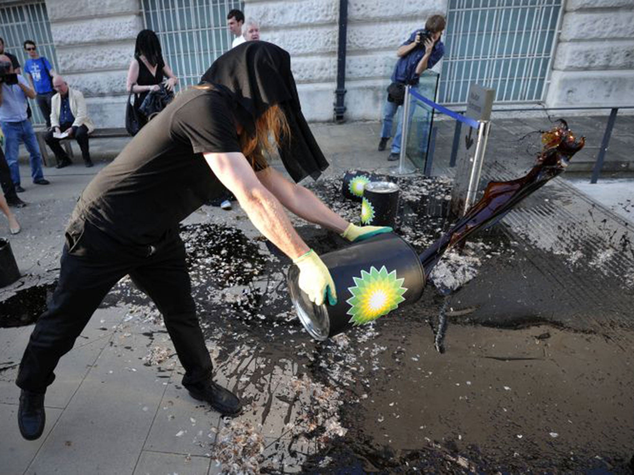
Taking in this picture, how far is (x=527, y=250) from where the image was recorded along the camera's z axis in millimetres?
3975

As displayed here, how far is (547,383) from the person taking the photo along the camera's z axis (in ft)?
8.34

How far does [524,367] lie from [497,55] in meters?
8.07

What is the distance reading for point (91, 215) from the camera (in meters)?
1.82

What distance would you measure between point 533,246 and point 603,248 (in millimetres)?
591

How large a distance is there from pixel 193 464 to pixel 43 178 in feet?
18.3

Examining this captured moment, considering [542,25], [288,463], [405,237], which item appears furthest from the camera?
[542,25]

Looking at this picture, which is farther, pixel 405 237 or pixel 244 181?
pixel 405 237

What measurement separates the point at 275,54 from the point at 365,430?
1.86 metres

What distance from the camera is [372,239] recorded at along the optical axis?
1.98 m

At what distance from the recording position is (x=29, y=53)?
766cm

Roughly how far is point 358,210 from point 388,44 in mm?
4770

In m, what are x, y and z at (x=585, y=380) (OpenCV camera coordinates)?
(1.59, 0.85, 2.56)

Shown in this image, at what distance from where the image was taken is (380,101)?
8766mm

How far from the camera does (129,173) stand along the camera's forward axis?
1.77 m

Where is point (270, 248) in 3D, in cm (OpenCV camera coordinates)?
(-45, 10, 417)

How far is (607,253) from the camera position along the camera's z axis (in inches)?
152

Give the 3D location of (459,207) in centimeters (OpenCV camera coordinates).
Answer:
(158, -33, 480)

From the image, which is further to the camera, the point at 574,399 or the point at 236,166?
the point at 574,399

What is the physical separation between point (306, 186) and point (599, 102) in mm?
6916

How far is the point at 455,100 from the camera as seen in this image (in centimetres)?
926

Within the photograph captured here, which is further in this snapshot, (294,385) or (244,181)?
(294,385)

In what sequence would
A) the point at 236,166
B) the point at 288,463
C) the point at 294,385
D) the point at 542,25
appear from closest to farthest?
1. the point at 236,166
2. the point at 288,463
3. the point at 294,385
4. the point at 542,25
